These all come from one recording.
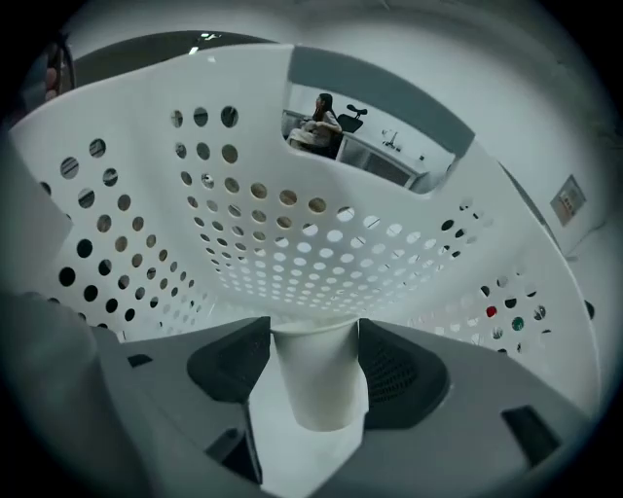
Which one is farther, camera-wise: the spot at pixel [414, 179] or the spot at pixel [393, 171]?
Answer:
the spot at pixel [393, 171]
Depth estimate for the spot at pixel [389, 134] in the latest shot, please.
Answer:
6 feet
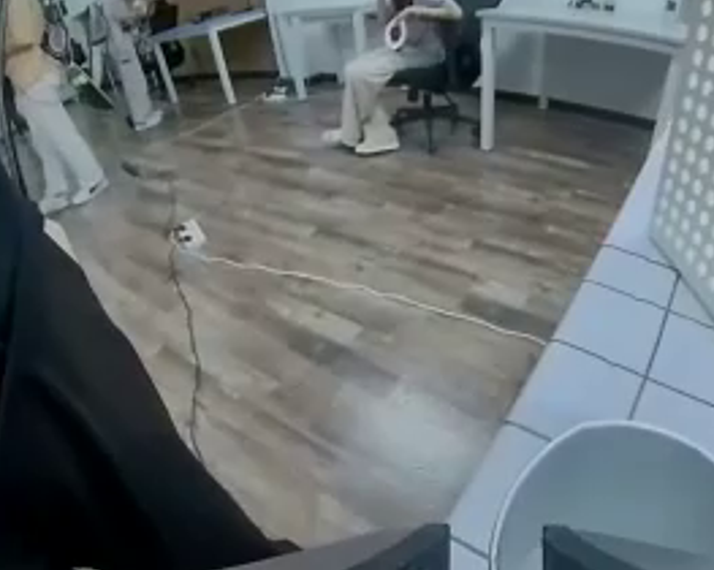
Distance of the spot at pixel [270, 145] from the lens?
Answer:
9 feet
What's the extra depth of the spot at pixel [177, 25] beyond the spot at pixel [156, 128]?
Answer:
2 feet
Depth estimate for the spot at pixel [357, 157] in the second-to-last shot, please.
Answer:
8 feet
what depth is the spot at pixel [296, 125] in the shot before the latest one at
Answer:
9 feet
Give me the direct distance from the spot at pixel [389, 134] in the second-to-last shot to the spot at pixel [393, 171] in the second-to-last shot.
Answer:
2 feet
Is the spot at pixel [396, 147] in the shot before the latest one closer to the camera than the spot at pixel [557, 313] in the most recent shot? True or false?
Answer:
false
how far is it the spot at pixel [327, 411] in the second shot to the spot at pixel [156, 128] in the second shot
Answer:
12 feet
